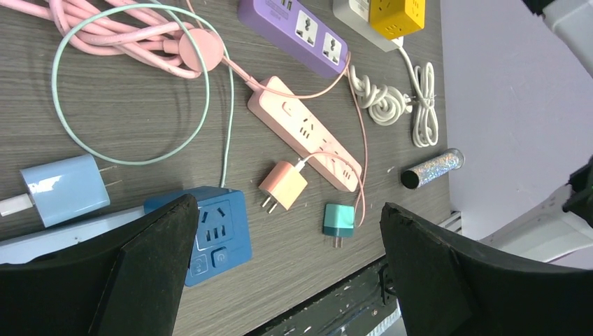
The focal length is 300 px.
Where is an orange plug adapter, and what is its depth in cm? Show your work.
Pixel: (282, 185)
Opposite edges: (270, 173), (297, 196)
Size in the image = sqrt((297 - 270)^2 + (196 - 173)^2) = 35 px
True size ≈ 4.3 cm
Distance from the camera = focal length * true size / size in the image = 300 * 4.3 / 35 = 36.9 cm
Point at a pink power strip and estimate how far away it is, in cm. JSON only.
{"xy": [282, 112], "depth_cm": 34.9}
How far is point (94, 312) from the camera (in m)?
0.07
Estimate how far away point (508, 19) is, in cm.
67.6
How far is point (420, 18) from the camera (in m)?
0.45
